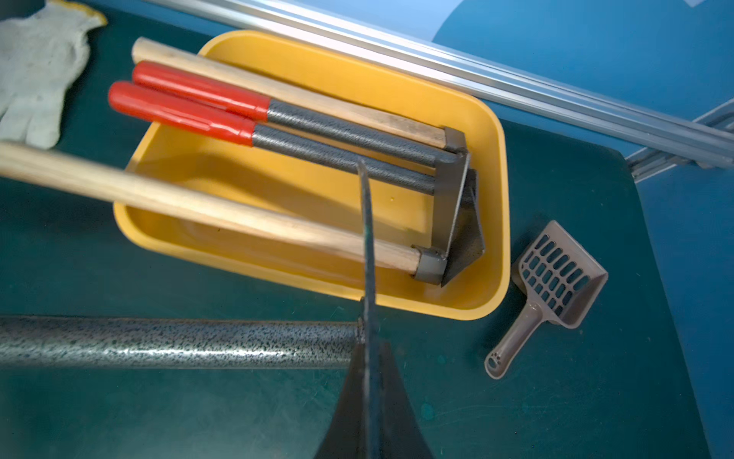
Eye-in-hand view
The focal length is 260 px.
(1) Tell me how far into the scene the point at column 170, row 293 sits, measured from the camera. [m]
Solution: around 0.258 metres
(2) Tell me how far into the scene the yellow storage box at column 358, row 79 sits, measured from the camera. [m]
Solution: around 0.318 metres
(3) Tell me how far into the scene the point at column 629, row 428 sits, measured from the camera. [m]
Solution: around 0.291 metres
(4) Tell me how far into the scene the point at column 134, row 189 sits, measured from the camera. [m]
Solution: around 0.199 metres
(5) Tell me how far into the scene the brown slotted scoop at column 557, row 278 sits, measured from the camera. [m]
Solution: around 0.332 metres
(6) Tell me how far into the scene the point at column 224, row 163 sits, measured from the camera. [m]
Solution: around 0.308 metres
